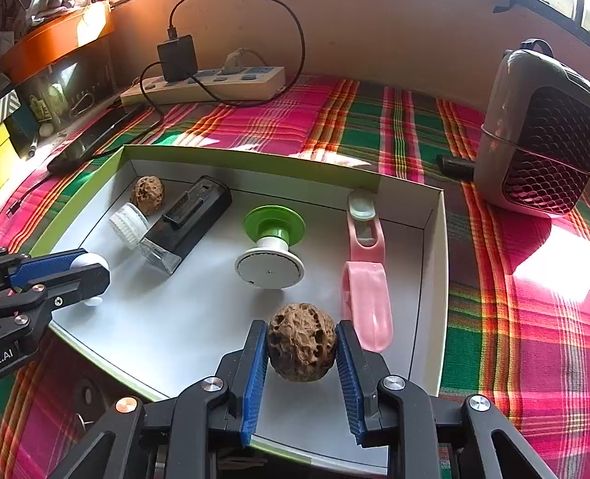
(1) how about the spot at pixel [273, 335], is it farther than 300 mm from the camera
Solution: Nope.
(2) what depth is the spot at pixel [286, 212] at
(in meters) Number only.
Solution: 0.146
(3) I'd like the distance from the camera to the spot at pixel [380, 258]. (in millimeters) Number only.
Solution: 141
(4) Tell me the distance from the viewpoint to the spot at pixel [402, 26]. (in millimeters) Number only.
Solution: 296
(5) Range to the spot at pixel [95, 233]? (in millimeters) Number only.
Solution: 184
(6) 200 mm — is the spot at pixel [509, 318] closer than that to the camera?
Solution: Yep.
